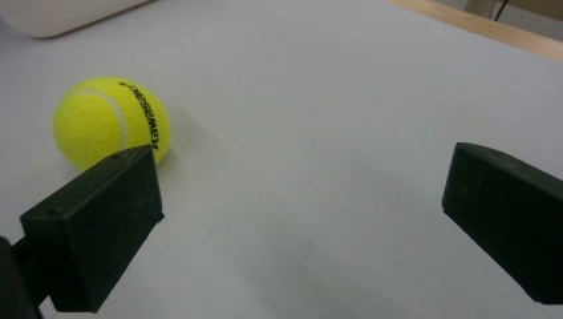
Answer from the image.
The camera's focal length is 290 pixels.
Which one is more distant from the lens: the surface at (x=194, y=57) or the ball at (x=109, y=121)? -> My answer is the surface at (x=194, y=57).
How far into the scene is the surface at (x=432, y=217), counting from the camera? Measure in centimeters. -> 19 centimeters, roughly.
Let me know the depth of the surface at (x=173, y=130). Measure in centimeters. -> About 24 centimeters.
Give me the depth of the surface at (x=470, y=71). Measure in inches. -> The depth is 11 inches.
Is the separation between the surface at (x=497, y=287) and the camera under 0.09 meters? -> No.
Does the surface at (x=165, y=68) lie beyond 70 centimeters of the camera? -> No.
